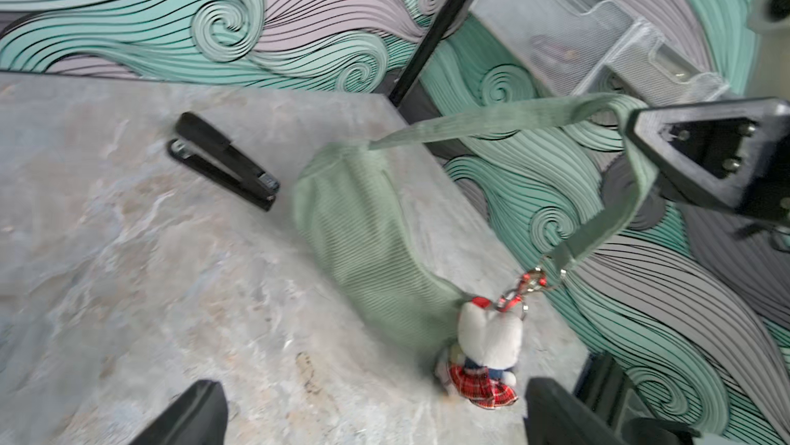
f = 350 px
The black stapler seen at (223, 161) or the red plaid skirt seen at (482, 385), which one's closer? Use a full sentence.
Weighing the red plaid skirt seen at (482, 385) against the black stapler seen at (223, 161) for camera distance, the nearer is the red plaid skirt.
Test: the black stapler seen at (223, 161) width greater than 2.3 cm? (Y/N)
Y
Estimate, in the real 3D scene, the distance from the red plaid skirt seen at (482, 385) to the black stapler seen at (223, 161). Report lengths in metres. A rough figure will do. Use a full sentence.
The estimated distance from the black stapler seen at (223, 161) to the red plaid skirt seen at (482, 385) is 0.40 m.
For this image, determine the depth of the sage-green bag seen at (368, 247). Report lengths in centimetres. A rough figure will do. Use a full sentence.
The range from the camera to the sage-green bag seen at (368, 247) is 41 cm.
